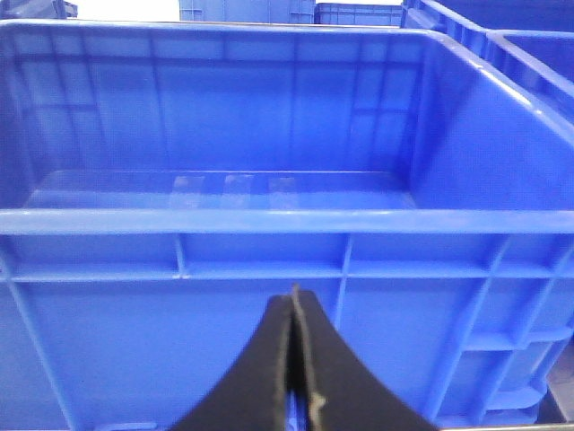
Operator: Pixel 360,391 and pixel 524,153: distance (cm)? Just the number.
Robot: 25.8
Operator: Pixel 556,63 closer than pixel 360,391?
Robot: No.
Operator: how far away is pixel 544,399 from the camera in this shot
In cm, please. Just the number.
Robot: 27.7
Operator: What is the Euclidean distance between pixel 544,399 and pixel 556,63 (cm)? Just the number.
Robot: 32.6
Operator: i need the depth for pixel 157,72
In cm, please. Just the number.
Robot: 42.7
